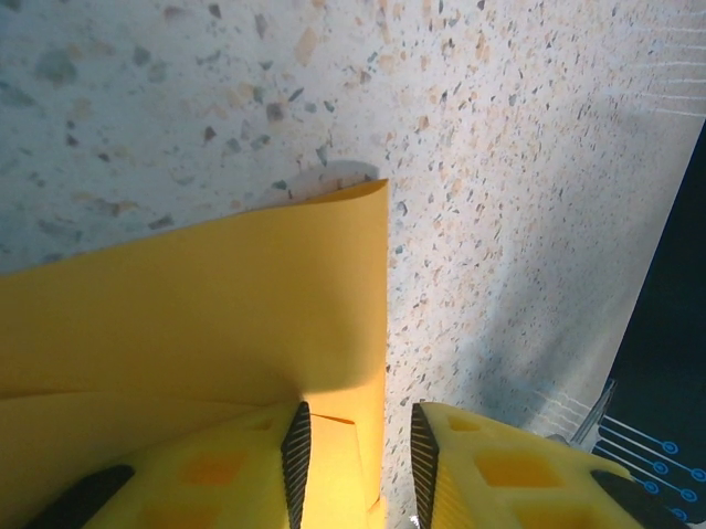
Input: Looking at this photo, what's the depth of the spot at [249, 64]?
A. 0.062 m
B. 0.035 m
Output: A
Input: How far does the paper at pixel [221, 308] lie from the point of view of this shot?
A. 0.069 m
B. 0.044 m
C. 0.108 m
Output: A
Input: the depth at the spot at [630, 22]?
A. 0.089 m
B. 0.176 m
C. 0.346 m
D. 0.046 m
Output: B
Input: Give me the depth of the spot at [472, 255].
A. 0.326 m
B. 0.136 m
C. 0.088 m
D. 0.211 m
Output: B
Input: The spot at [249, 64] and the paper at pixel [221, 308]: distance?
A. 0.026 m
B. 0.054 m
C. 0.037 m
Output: C
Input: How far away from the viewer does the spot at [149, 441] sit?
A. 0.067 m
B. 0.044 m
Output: A
